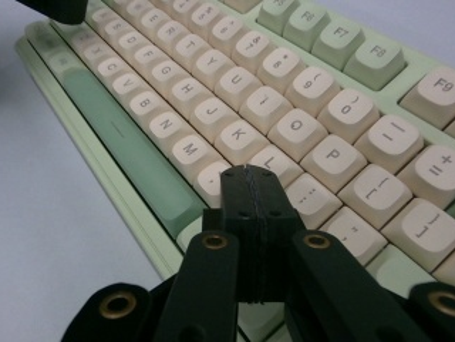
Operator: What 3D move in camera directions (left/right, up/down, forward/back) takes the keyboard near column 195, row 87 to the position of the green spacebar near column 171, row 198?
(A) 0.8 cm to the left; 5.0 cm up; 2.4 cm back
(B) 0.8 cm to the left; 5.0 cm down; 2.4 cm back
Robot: (B)
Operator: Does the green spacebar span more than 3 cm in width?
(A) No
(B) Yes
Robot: (A)
